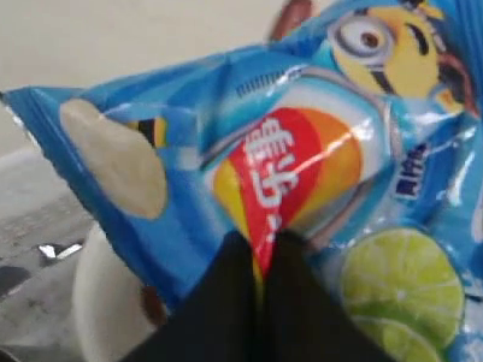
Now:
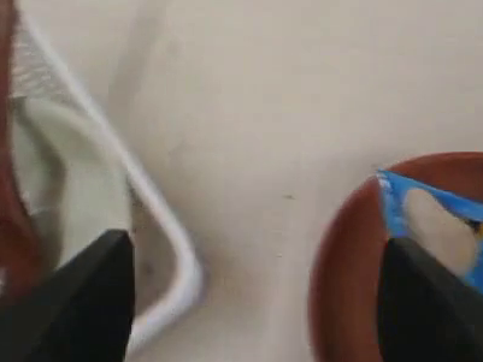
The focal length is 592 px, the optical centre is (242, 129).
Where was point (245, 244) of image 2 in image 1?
hidden
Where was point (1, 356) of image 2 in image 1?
on the gripper
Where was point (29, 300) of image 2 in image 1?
on the gripper
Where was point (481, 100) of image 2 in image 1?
out of view
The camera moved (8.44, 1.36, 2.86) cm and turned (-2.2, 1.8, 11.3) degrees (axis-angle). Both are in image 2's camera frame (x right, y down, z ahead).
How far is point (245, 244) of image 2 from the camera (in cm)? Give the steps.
Match in image 1: hidden, so can't triangulate
Estimated depth: about 29.5 cm
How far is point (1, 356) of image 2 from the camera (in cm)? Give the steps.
Match in image 1: it moves with the camera, so can't triangulate
Estimated depth: about 7.0 cm
